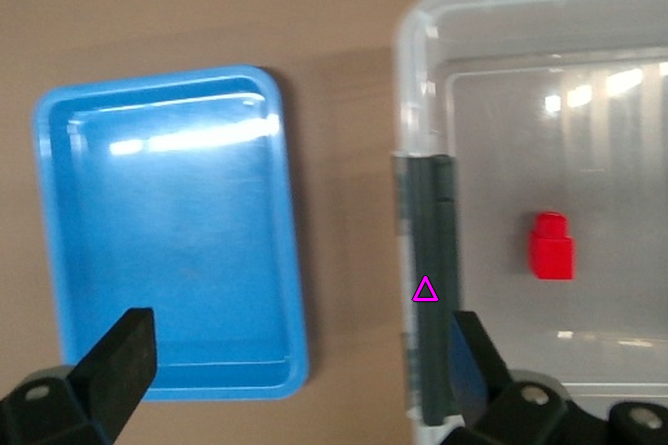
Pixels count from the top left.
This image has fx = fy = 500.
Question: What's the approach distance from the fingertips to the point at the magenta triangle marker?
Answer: 16.1 centimetres

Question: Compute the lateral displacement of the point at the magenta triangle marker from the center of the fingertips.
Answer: right: 7.0 centimetres

